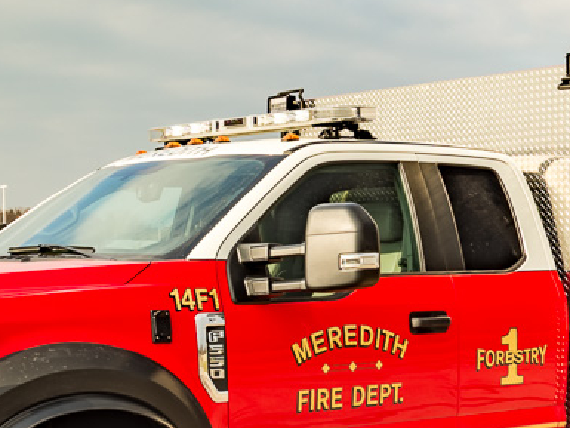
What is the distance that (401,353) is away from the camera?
5.56 meters

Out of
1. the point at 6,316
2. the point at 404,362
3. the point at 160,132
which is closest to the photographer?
the point at 6,316

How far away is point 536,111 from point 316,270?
96.0 inches

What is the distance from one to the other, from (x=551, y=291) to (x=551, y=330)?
0.63 feet

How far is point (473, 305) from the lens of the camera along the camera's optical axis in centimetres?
590

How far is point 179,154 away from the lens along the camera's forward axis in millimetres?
5993

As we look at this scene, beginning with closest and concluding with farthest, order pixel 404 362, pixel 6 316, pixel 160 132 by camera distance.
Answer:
pixel 6 316, pixel 404 362, pixel 160 132

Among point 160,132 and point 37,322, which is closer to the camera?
point 37,322

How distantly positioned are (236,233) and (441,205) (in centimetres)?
126

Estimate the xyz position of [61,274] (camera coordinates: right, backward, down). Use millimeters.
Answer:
(-808, -4732, 219)

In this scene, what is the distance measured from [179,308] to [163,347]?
164 mm

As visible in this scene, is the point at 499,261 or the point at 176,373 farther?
the point at 499,261

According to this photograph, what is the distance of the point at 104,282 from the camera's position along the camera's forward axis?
474 cm

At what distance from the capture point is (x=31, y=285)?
4.63 metres

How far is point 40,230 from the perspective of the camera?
5.92m

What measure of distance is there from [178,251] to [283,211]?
0.56 meters

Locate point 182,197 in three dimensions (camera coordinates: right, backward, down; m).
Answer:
(-0.43, -5.51, -0.07)

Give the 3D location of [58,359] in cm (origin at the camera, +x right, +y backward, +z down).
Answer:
(-77, -446, 50)

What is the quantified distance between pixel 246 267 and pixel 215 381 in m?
0.47

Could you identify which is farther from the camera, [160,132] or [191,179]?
[160,132]

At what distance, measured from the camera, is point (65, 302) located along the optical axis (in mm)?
4577

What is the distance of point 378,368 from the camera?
17.9 feet

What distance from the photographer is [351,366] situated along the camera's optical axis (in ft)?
17.6
